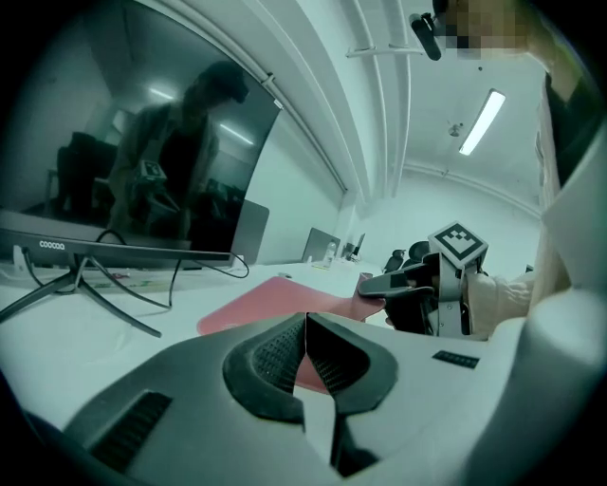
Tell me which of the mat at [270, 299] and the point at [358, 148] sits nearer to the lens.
That would be the mat at [270, 299].
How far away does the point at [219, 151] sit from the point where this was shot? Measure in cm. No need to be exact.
The depth is 20 cm.
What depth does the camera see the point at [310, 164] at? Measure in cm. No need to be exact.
I'd say 118 cm.
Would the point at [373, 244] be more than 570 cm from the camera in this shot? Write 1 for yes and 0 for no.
0
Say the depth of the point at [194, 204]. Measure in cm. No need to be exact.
19 cm or so.
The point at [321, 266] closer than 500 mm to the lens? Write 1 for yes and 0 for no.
0
